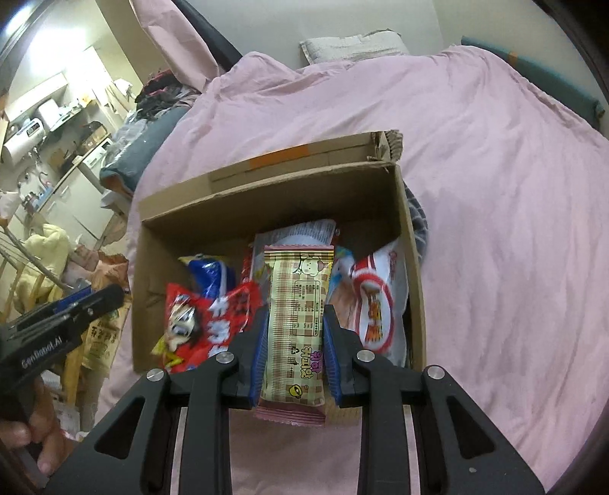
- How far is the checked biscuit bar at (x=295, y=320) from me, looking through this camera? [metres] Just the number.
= 0.110
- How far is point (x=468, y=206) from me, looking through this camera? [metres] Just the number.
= 0.259
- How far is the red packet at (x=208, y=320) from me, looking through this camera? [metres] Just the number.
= 0.178
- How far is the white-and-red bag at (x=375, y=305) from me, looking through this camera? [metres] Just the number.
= 0.165
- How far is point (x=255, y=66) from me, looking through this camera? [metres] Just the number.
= 0.707
